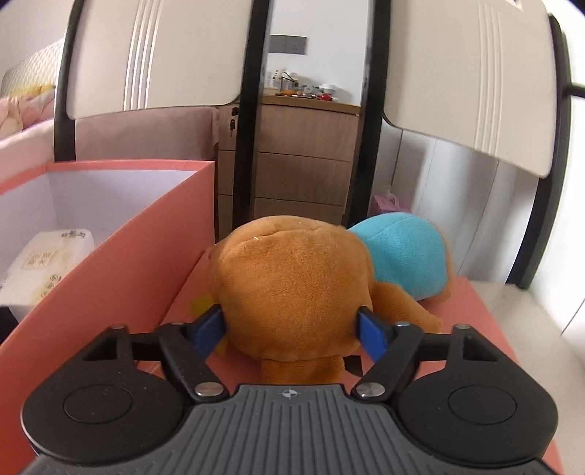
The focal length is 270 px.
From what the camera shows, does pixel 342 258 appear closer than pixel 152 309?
Yes

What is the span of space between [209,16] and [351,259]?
0.30 metres

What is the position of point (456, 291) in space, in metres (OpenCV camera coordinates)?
(0.172, 0.047, 0.242)

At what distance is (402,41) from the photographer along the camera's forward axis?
21.5 centimetres

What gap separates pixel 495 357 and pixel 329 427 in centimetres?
6.0

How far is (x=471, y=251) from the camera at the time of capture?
547mm

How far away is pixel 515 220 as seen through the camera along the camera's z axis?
0.39 meters

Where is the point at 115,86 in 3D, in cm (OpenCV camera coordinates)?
(-22.2, -20.3, 25.3)

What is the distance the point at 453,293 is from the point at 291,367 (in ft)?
0.66

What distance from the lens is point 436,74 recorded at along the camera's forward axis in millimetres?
226

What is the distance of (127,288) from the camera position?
136 mm

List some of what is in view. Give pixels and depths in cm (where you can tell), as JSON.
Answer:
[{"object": "open coral box", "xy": [121, 238], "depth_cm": 12.9}, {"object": "wooden dresser", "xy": [300, 164], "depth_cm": 76.1}, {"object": "white tissue pack", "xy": [44, 267]}, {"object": "plush toy", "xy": [293, 292], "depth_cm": 12.1}]

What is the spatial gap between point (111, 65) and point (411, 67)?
364 mm

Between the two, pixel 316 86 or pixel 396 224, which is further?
pixel 316 86

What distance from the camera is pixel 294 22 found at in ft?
2.84

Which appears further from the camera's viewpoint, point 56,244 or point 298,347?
point 56,244

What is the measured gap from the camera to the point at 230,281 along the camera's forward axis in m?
0.13

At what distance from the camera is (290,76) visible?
3.257 feet
